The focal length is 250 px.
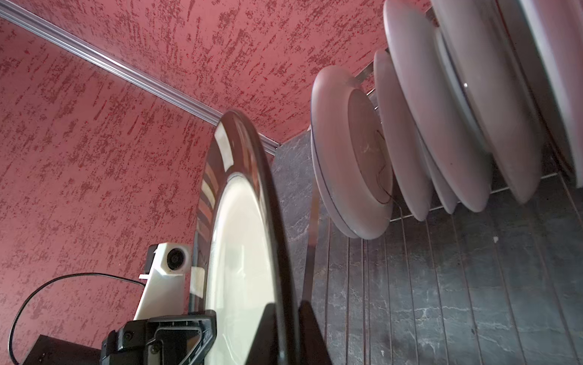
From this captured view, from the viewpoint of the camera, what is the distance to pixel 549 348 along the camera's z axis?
213 millimetres

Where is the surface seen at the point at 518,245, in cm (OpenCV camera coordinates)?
(21.7, 5.6, 25.1)

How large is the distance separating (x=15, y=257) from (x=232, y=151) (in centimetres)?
76.3

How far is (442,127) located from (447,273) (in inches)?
7.67

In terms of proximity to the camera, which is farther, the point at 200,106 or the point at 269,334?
the point at 200,106

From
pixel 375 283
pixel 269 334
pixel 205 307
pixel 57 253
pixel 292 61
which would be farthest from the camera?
pixel 57 253

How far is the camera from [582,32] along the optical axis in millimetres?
132

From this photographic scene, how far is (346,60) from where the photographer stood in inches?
19.91

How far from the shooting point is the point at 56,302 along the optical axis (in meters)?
0.602

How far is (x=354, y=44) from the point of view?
0.469 m

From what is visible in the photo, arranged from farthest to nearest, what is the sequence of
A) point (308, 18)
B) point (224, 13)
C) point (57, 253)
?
point (57, 253) → point (224, 13) → point (308, 18)

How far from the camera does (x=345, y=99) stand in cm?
27.0

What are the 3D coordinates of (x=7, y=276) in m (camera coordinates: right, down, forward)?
(-0.653, 0.200, 0.563)

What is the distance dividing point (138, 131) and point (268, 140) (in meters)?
0.420

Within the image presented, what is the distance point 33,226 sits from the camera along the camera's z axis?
0.595m

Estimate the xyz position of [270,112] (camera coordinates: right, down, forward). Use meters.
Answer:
(-0.066, -0.200, 0.763)

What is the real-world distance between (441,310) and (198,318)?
0.255m

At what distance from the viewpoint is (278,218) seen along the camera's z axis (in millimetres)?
80

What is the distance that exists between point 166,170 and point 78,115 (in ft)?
0.849

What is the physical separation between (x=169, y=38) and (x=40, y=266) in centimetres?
59.7

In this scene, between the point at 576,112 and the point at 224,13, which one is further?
the point at 224,13

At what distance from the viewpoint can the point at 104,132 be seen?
693 mm

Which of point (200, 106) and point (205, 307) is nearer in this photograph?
point (205, 307)
